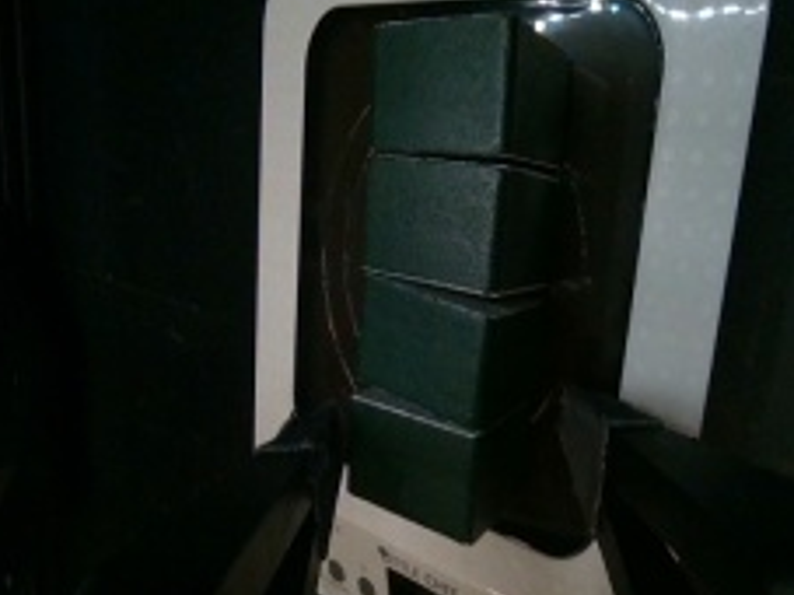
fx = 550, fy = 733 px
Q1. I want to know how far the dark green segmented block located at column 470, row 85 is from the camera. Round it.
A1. Estimated at 12 centimeters.

